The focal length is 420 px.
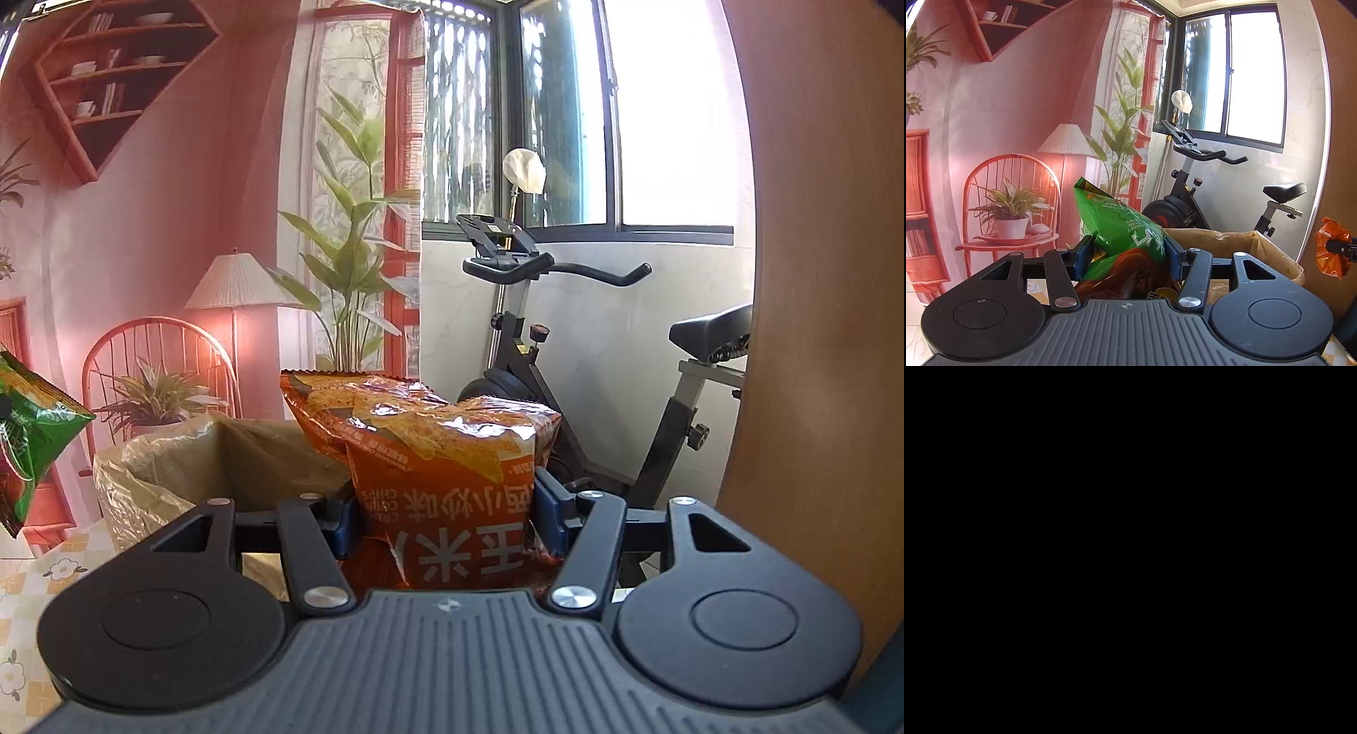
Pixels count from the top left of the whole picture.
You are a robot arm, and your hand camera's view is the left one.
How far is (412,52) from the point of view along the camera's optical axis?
3.019 ft

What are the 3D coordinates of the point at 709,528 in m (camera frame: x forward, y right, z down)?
(0.072, 0.055, 0.033)

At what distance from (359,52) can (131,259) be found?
75.8 centimetres

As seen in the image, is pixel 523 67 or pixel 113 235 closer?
pixel 113 235

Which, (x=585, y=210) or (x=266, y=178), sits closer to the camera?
(x=266, y=178)

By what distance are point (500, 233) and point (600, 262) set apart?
31.9 centimetres

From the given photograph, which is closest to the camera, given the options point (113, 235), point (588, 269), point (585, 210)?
point (113, 235)

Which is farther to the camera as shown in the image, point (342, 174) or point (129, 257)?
point (342, 174)

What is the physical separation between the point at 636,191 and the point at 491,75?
897 mm

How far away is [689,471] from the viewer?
99.4 cm

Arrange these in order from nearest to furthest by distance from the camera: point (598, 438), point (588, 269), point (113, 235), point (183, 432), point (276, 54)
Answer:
point (183, 432)
point (113, 235)
point (276, 54)
point (588, 269)
point (598, 438)

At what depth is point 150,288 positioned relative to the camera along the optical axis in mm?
732

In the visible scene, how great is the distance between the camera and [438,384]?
154.7 cm

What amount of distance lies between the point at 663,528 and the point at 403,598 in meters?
0.059

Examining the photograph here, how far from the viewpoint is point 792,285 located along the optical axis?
295mm

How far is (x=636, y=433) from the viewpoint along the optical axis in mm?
1158

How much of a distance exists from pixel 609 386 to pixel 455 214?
0.917 metres

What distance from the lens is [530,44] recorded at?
1471 millimetres

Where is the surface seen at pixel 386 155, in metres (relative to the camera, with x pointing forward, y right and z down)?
(0.964, -0.160, -0.550)

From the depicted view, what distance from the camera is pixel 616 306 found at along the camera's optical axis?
1.181m

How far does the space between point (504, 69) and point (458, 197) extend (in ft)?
2.216

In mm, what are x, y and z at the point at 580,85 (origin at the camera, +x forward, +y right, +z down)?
(1334, 523, -1142)

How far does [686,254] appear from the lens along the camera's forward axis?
942 millimetres
